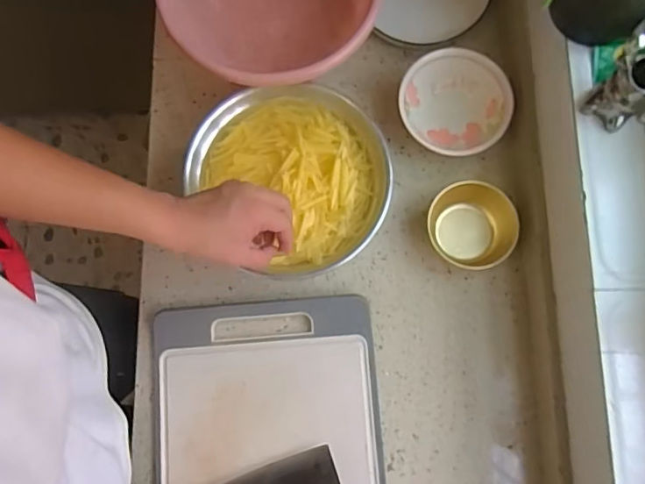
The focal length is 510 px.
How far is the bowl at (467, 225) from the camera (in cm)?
68.1
